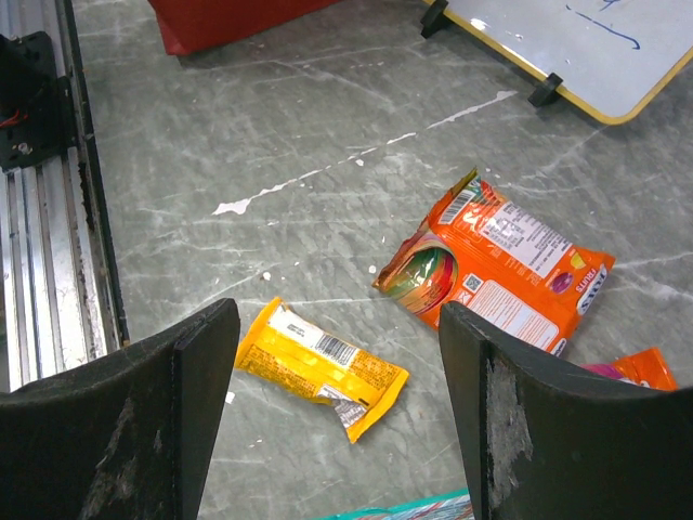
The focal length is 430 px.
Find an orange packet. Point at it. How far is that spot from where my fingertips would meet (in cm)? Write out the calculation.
Where the fingertips would meet: at (345, 305), depth ≈ 14.9 cm
Orange packet: at (493, 271), depth ≈ 32.6 cm
Ahead = object depth - fingertip depth = 32.6 - 14.9 = 17.7 cm
Right of the fingertips ≈ 10.9 cm
Down from the fingertips ≈ -0.6 cm
Total distance = √(ahead² + right² + down²) = √(17.7² + 10.9² + (-0.6)²) = 20.8 cm
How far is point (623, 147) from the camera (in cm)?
39.4
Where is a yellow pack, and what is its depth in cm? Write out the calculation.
Pixel: (319, 368)
Edge pixels: (252, 326), (387, 411)
Size in the image = √((387 - 252)² + (411 - 326)²) = 160 px
True size ≈ 12.7 cm
Distance from the camera = focal length × true size / size in the image = 430 × 12.7 / 160 = 34.1 cm
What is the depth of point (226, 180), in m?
0.428
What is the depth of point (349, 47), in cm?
47.8
